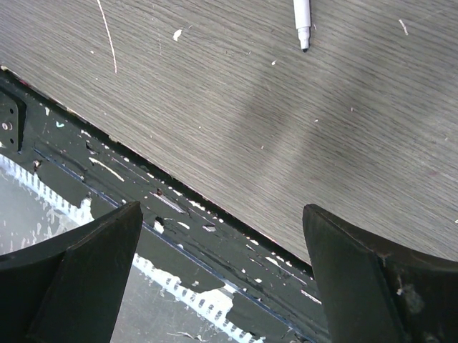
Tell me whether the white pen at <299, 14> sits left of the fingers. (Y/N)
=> N
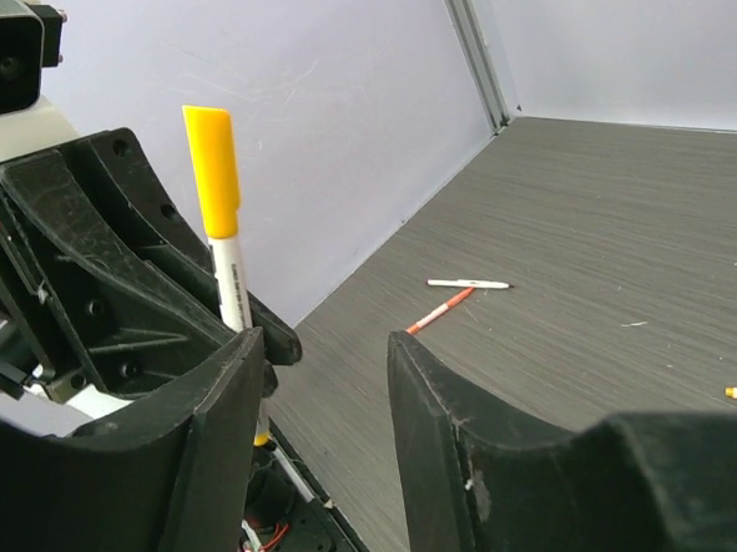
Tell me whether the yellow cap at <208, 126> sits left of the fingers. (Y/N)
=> Y
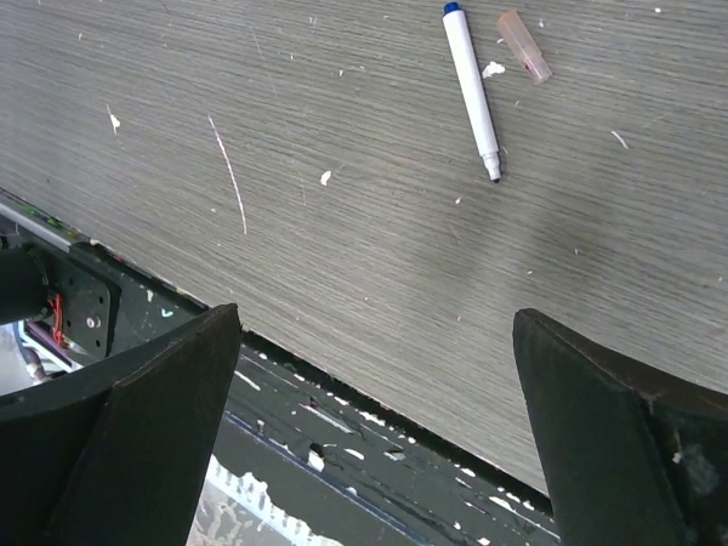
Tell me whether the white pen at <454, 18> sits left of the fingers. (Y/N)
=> N
